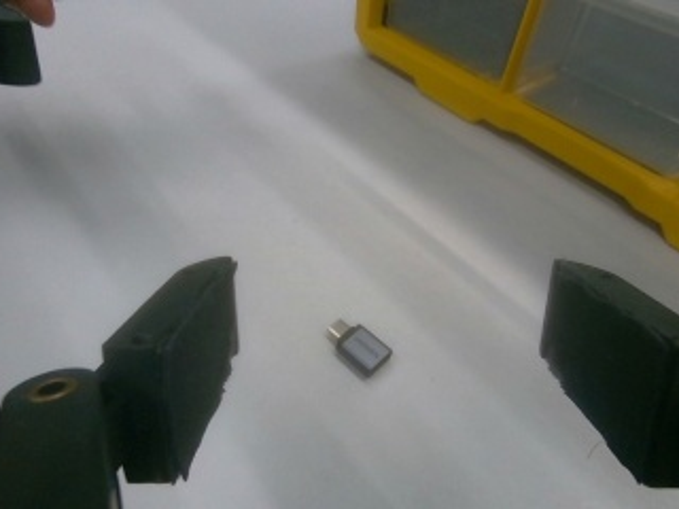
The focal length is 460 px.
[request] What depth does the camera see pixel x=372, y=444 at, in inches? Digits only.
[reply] 6.6
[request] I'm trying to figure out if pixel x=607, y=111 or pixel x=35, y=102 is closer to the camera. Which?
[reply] pixel x=607, y=111
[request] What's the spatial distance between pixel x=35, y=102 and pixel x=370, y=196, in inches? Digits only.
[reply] 9.0
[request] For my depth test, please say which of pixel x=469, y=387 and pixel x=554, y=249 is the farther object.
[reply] pixel x=554, y=249
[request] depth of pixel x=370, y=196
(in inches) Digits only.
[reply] 10.2
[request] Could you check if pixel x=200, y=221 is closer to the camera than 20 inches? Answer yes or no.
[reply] yes
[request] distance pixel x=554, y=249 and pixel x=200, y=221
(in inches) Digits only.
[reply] 7.3
